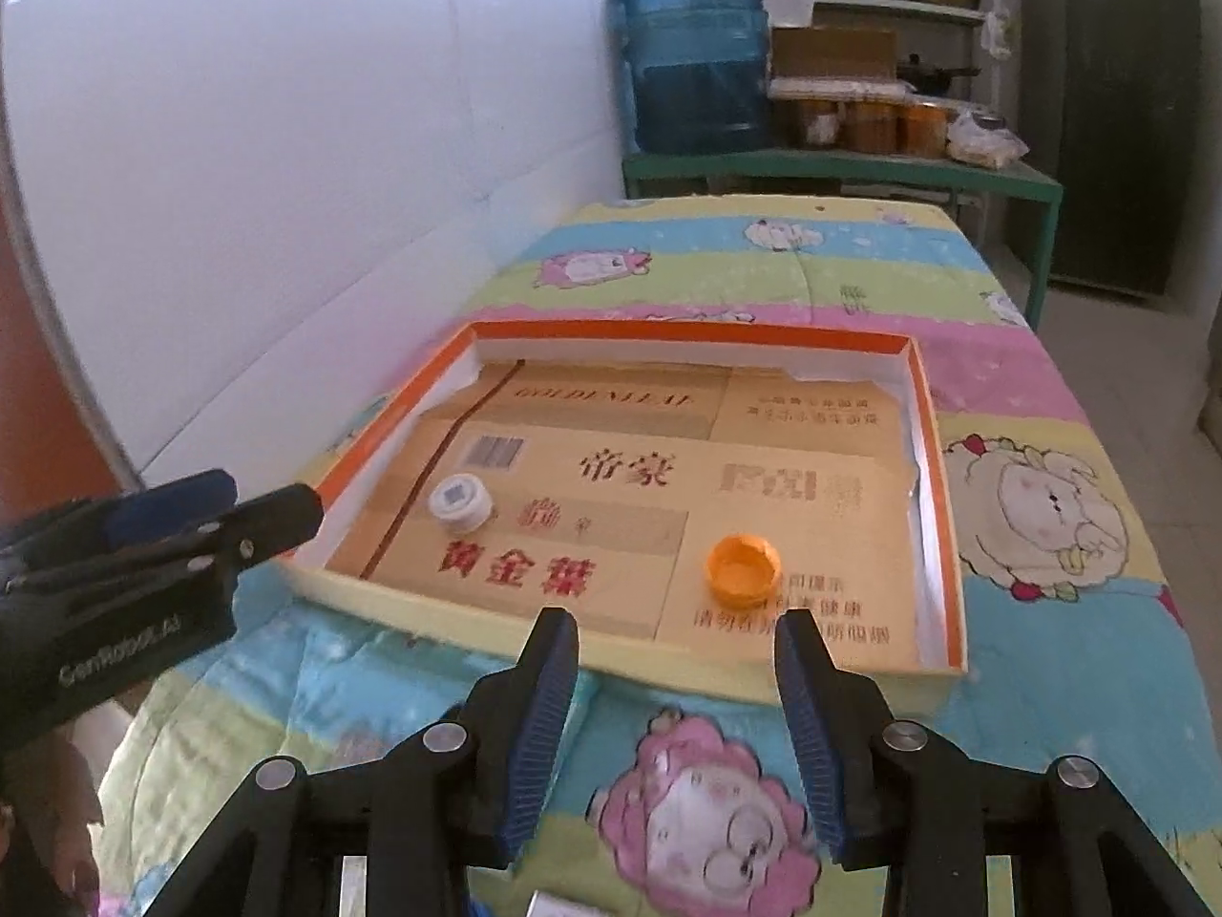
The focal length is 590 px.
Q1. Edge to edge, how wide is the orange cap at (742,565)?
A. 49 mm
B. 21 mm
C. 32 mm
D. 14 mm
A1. C.

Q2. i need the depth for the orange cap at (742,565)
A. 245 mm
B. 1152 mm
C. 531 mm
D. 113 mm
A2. A.

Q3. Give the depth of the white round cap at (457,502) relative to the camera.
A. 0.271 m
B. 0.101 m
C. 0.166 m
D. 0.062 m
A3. A.

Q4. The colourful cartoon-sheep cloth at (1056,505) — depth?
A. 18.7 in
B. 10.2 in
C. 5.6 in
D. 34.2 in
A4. B.

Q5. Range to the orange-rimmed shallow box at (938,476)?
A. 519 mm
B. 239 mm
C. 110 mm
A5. B.

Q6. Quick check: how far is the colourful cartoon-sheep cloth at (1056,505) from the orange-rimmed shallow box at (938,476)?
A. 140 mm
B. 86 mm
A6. B.

